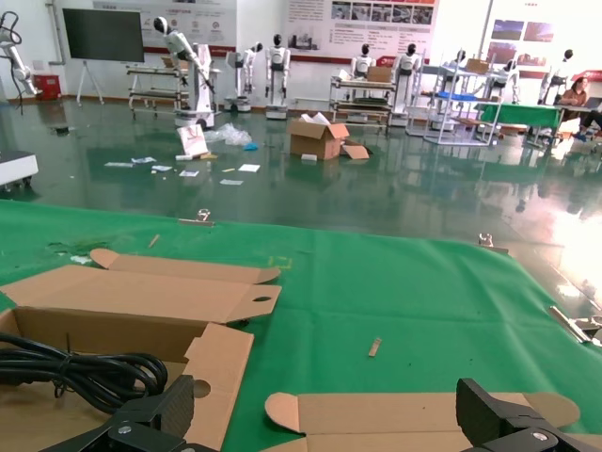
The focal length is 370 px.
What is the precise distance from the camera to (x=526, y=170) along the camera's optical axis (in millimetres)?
4424

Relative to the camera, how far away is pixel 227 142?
4584 millimetres

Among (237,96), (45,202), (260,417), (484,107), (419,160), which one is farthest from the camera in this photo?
(237,96)

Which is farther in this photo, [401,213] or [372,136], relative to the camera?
[372,136]

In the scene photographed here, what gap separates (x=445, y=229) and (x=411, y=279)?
2.391 meters

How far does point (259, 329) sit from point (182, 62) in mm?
5490

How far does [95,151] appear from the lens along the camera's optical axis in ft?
12.736

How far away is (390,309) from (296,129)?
372.5 centimetres

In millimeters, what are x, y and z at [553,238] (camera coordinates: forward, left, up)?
(2805, -1926, -79)

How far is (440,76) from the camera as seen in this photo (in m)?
5.465

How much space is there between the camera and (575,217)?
3.214 metres

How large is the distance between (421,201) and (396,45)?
3.566 metres

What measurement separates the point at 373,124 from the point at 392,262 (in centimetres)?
576.1

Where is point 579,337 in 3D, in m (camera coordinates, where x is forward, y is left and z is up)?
(0.491, -0.373, -0.147)

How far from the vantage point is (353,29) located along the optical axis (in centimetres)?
574.3

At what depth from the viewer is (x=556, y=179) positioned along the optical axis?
165.98 inches

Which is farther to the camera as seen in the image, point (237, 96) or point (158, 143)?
point (237, 96)

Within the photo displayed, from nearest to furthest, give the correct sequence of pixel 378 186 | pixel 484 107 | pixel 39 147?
pixel 378 186
pixel 39 147
pixel 484 107

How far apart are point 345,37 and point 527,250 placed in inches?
180.60

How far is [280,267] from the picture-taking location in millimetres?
616

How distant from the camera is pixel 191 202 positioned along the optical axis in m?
2.803

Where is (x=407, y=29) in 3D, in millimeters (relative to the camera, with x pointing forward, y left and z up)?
(5632, -1614, 3061)

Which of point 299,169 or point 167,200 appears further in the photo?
point 299,169
